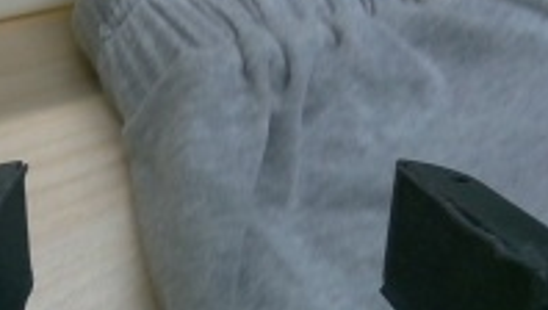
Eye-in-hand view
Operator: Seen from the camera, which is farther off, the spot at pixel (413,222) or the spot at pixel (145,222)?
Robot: The spot at pixel (145,222)
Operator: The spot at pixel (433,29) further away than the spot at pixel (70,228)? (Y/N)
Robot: Y
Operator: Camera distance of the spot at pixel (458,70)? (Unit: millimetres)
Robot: 181 mm
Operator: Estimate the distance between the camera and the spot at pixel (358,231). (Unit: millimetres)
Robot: 150 mm
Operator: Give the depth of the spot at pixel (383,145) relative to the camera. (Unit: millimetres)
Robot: 162 mm
